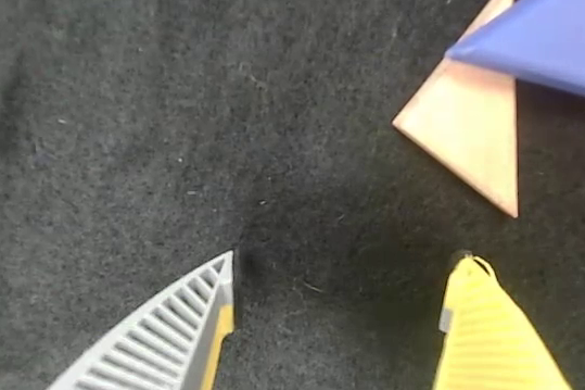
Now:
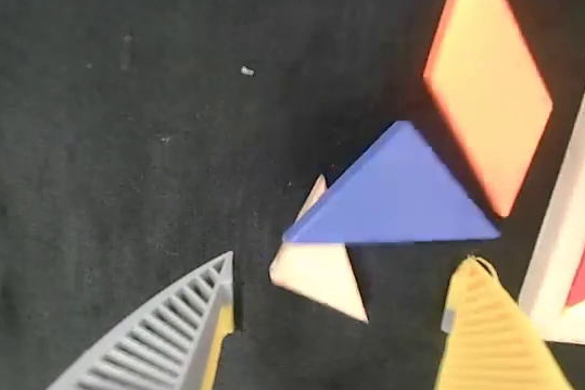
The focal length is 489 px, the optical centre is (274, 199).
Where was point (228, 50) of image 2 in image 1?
out of view
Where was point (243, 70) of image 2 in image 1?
out of view
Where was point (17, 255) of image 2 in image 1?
[37, 37]
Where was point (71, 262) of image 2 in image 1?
[111, 61]
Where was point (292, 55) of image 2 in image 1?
out of view
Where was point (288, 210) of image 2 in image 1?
[436, 34]
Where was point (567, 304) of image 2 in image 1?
out of view
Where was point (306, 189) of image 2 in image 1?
[470, 6]
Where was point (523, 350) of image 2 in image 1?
on the gripper
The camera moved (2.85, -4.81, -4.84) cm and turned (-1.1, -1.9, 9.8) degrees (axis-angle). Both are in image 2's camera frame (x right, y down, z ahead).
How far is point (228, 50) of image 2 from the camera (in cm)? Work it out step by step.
Same point in image 1: out of view, so can't triangulate
Depth: about 14.1 cm
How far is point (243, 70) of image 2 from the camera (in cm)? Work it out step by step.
Same point in image 1: out of view, so can't triangulate
Depth: about 14.3 cm
